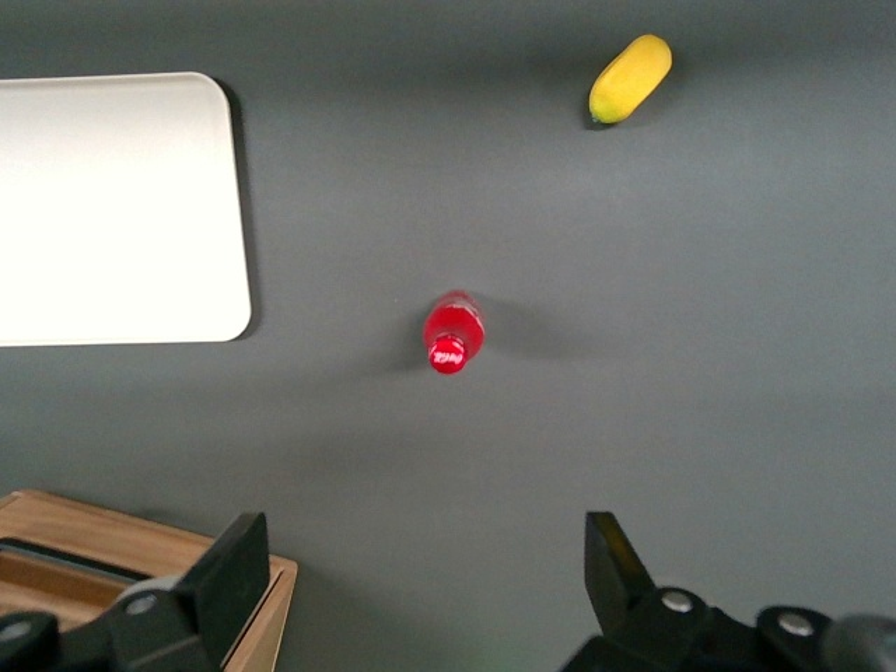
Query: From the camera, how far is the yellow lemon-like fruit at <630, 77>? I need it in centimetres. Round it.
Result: 47 cm
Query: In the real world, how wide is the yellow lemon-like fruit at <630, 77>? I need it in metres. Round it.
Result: 0.05 m
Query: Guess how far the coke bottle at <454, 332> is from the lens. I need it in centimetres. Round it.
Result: 40 cm
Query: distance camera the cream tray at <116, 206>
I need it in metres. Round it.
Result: 0.55 m
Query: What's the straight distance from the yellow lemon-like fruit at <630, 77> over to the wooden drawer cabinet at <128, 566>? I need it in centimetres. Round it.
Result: 68 cm
